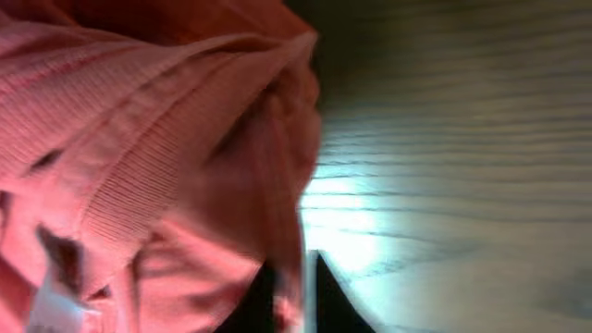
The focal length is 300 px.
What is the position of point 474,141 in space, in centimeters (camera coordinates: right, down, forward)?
(7.6, -1.0, 12.5)

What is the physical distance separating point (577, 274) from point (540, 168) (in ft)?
0.201

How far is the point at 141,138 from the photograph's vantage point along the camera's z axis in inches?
2.86

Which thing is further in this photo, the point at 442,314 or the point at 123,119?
the point at 442,314

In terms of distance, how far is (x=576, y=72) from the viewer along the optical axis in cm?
11.0

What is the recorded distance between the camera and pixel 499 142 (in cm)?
12.4

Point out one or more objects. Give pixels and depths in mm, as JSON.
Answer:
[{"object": "red shirt", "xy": [139, 158], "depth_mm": 73}]

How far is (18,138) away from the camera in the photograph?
71 millimetres

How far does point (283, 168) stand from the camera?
0.092 metres

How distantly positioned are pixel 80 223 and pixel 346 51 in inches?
4.15

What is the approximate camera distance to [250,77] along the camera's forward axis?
0.084m

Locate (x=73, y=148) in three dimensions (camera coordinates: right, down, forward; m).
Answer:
(-0.054, -0.004, 0.073)

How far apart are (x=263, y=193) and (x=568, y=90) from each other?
121 mm

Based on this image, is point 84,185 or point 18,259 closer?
point 84,185

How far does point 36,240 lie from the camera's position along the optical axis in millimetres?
87

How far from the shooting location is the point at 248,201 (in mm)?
90

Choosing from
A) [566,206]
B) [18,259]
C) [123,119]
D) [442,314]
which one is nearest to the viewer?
[123,119]
